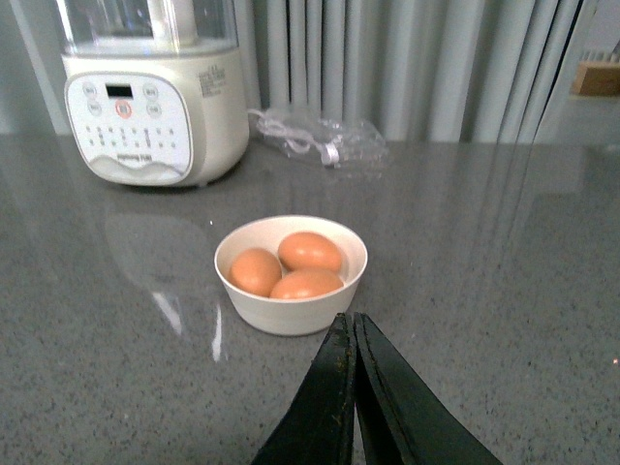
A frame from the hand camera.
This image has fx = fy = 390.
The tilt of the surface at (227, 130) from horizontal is 89°.
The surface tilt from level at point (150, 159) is 88°.
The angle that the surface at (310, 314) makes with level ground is 76°.
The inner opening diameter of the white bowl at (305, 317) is 0.110 m.
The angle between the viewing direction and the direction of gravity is 60°.
